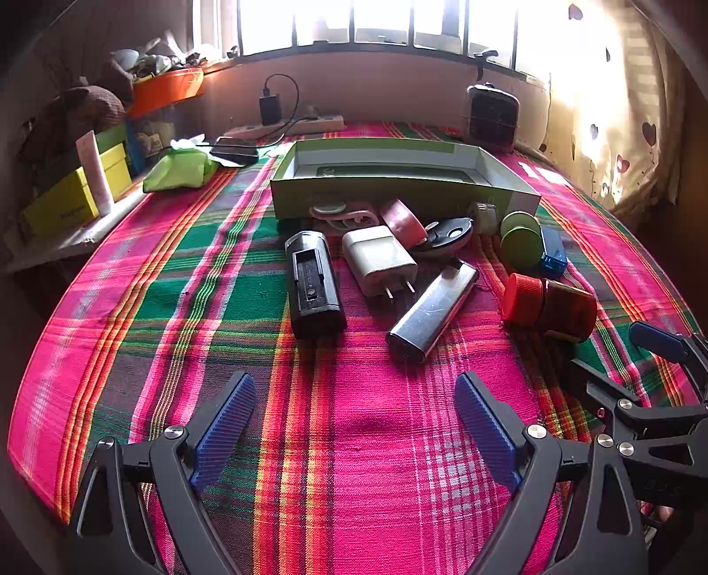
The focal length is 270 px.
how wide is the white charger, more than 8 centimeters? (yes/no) no
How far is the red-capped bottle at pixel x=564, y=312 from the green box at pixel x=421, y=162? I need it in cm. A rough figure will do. 27 centimeters
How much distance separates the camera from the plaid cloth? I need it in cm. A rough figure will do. 9 centimeters
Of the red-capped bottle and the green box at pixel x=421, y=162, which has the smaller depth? the red-capped bottle
